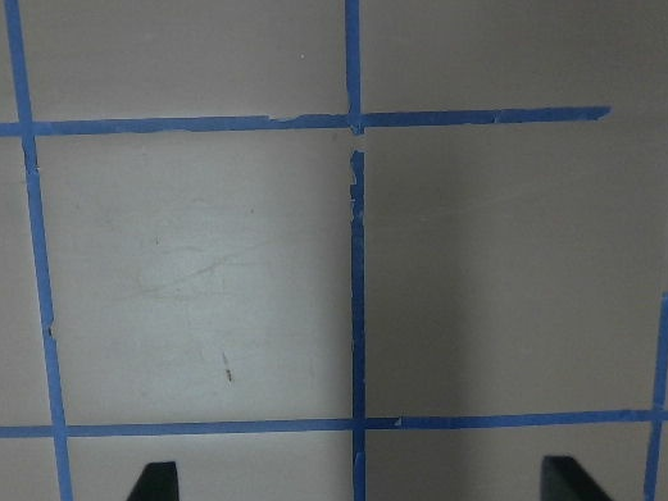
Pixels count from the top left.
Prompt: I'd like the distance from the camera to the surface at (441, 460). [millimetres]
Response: 490 mm.

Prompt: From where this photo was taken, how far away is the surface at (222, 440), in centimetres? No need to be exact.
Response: 48 cm.

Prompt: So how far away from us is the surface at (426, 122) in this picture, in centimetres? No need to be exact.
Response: 44 cm.

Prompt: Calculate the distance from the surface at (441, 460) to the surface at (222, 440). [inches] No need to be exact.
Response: 7 in.

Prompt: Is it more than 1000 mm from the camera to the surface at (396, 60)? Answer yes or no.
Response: No.

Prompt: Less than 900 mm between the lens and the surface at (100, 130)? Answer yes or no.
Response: Yes.

